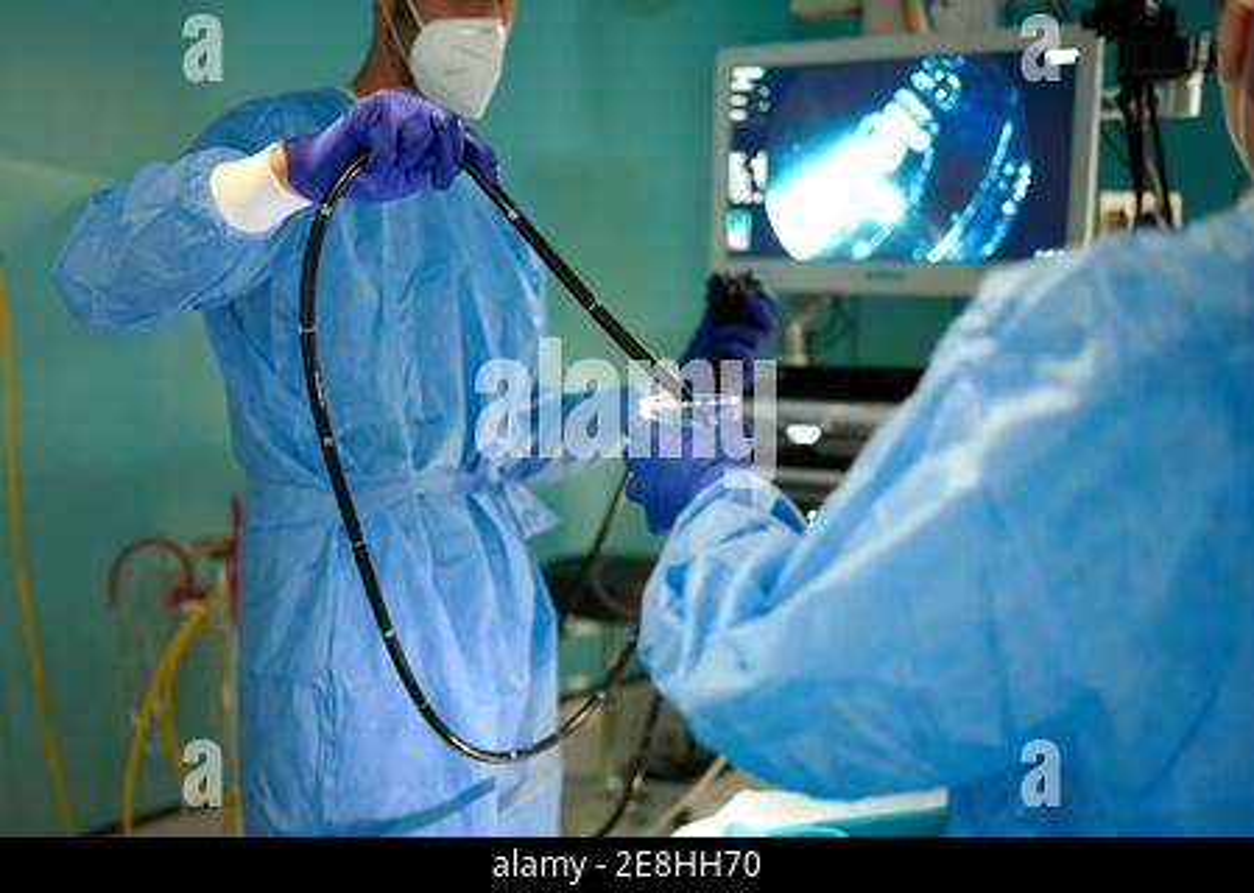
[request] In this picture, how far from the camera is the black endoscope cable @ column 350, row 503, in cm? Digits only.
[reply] 216.7
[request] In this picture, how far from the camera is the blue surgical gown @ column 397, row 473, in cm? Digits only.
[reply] 228.9
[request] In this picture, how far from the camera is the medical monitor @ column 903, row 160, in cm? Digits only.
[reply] 307.1
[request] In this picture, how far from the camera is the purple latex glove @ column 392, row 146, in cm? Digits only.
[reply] 196.2
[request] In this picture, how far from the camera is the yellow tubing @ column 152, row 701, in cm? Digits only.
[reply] 316.1
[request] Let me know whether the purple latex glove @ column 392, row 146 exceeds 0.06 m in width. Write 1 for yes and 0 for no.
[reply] 1
